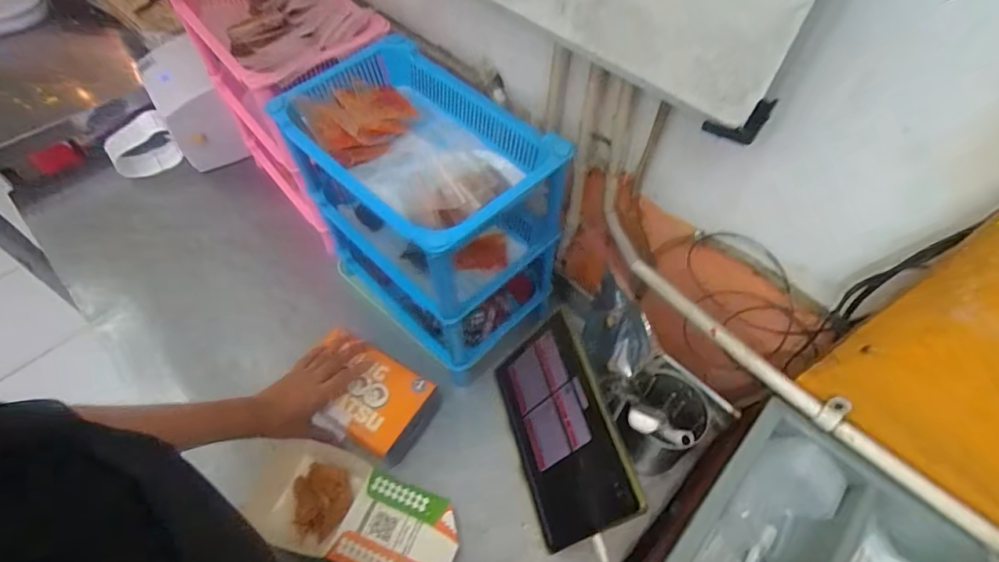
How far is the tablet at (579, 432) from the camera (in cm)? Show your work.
Edge pixels: (521, 343), (600, 534)
Actual size ≈ 26.0 cm
Size in the image = √((600 - 521)² + (534 - 343)²) = 207 px
Focal length ≈ 500 px
Depth = focal length × actual size / size in the image = 500 × 26.0 / 207 = 62.8 cm
